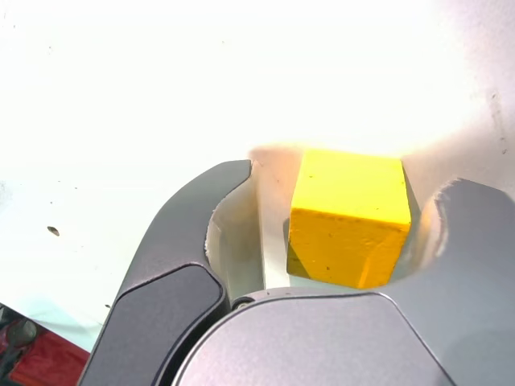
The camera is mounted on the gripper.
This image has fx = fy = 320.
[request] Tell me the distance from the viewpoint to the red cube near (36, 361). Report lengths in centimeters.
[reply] 129.7
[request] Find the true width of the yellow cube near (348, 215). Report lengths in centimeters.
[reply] 3.8
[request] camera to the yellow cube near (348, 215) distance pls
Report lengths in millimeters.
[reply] 101
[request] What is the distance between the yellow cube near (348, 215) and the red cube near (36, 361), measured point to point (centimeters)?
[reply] 167.2
